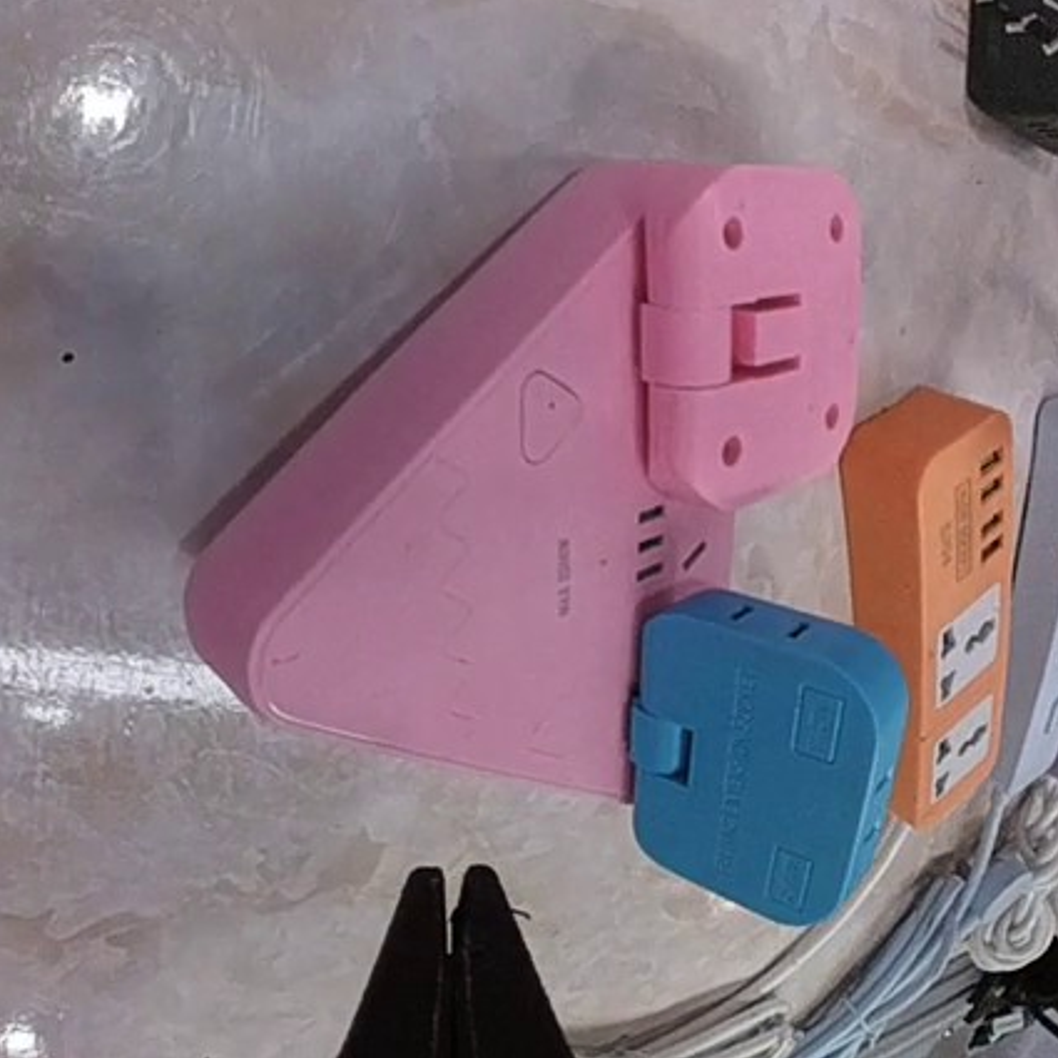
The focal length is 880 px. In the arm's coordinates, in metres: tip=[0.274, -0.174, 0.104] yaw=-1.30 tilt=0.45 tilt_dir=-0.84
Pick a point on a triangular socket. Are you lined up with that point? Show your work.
Triangular socket: at (461, 588)
Where the gripper would land: (324, 711)
Offset right in the picture ~ 0.028 m
Offset up in the picture ~ 0.014 m
Picture right, in the arm's axes = (cos(yaw), sin(yaw)) = (cos(-1.30), sin(-1.30)) = (0.267, -0.964)
Picture up, in the arm's axes = (-sin(yaw), cos(yaw)) = (0.964, 0.267)
Move = offset right * picture right + offset up * picture up = 0.028 * (0.267, -0.964) + 0.014 * (0.964, 0.267) = (0.021, -0.023) m
Goal = tip + move = (0.274, -0.174) + (0.021, -0.023) = (0.295, -0.197) m
Distance to move = sqrt(0.021**2 + (-0.023)**2) = 0.031 m
Lined up (within 0.02 m)? 0.031 >= 0.02, so no
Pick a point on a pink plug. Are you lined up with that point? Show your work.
Pink plug: at (748, 329)
Where the gripper would land: (324, 711)
Offset right in the picture ~ 0.084 m
Offset up in the picture ~ 0.056 m
Picture right, in the arm's axes = (cos(yaw), sin(yaw)) = (cos(-1.30), sin(-1.30)) = (0.267, -0.964)
Picture up, in the arm's axes = (-sin(yaw), cos(yaw)) = (0.964, 0.267)
Move = offset right * picture right + offset up * picture up = 0.084 * (0.267, -0.964) + 0.056 * (0.964, 0.267) = (0.076, -0.066) m
Goal = tip + move = (0.274, -0.174) + (0.076, -0.066) = (0.350, -0.240) m
Distance to move = sqrt(0.076**2 + (-0.066)**2) = 0.101 m
Lined up (within 0.02 m)? 0.101 >= 0.02, so no
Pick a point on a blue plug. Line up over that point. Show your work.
Blue plug: at (760, 775)
Where the gripper would land: (324, 711)
Offset right in the picture ~ 0.080 m
Offset up in the picture ~ -0.027 m
Picture right, in the arm's axes = (cos(yaw), sin(yaw)) = (cos(-1.30), sin(-1.30)) = (0.267, -0.964)
Picture up, in the arm's axes = (-sin(yaw), cos(yaw)) = (0.964, 0.267)
Move = offset right * picture right + offset up * picture up = 0.080 * (0.267, -0.964) + (-0.027) * (0.964, 0.267) = (-0.005, -0.084) m
Goal = tip + move = (0.274, -0.174) + (-0.005, -0.084) = (0.269, -0.258) m
Distance to move = sqrt((-0.005)**2 + (-0.084)**2) = 0.084 m
Lined up already (within 0.02 m)? 0.084 >= 0.02, so no
